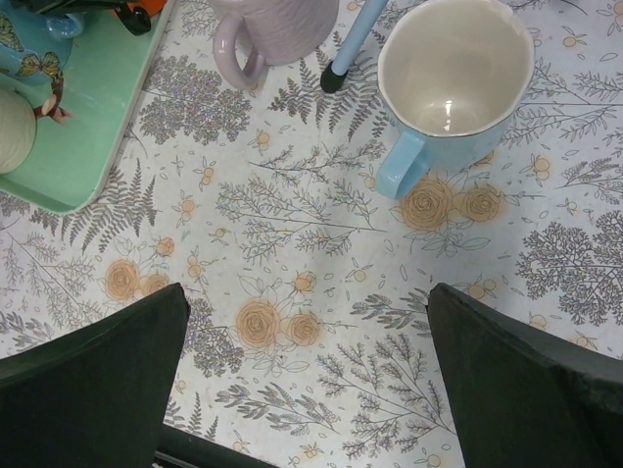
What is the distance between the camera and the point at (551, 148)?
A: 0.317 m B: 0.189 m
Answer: A
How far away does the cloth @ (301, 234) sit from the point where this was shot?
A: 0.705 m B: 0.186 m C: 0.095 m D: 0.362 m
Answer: D
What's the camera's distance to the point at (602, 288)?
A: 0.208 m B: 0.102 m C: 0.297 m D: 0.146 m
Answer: C
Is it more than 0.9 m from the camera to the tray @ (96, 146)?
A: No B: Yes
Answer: A
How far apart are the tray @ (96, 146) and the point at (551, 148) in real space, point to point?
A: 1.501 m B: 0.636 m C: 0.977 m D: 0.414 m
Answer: D
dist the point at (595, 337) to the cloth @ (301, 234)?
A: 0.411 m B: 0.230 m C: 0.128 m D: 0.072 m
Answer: B
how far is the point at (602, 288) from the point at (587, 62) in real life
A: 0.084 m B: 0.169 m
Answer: B
